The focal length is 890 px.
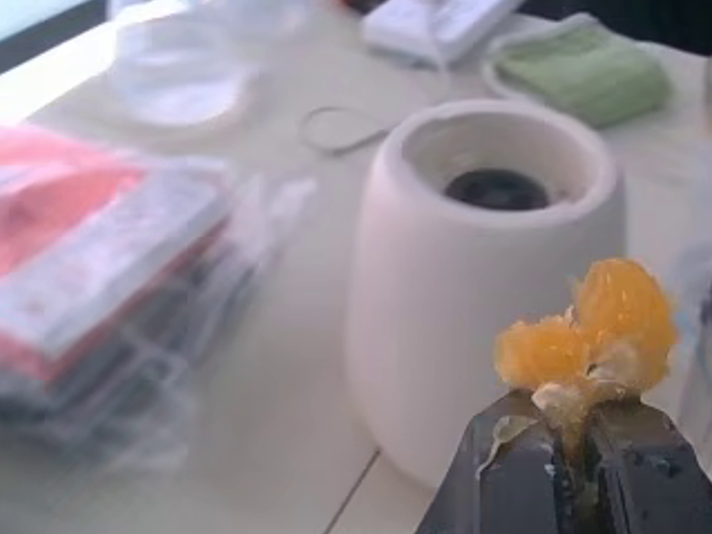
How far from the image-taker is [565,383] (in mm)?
90

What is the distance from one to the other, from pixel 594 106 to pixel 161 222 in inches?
13.95

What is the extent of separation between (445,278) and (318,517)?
14.0 cm

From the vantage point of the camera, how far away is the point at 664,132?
68.4 cm

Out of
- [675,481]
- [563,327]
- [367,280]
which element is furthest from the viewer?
[367,280]

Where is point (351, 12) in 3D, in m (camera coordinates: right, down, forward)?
(-0.002, -0.234, 0.845)

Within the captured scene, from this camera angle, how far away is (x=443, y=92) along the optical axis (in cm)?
73.4

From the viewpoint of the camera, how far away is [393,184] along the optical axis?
0.366 meters

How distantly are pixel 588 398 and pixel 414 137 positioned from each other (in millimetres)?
315

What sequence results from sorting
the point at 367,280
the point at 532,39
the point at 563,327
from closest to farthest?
the point at 563,327, the point at 367,280, the point at 532,39

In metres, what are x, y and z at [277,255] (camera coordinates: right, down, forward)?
(-0.047, -0.006, 0.566)

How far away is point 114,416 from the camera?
438 millimetres

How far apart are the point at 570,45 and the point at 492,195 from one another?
1.264 feet

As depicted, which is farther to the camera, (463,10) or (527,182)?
(463,10)

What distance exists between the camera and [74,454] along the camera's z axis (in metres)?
0.433

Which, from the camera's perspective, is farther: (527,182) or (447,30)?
(447,30)

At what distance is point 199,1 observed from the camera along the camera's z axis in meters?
0.687

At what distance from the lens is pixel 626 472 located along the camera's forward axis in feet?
0.233

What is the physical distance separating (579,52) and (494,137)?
349 mm

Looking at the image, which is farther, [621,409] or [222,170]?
[222,170]

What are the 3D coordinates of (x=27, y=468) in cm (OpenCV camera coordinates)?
(-16.0, 10.0, 44.9)

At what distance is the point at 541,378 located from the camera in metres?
0.091

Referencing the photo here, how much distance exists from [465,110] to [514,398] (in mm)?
329
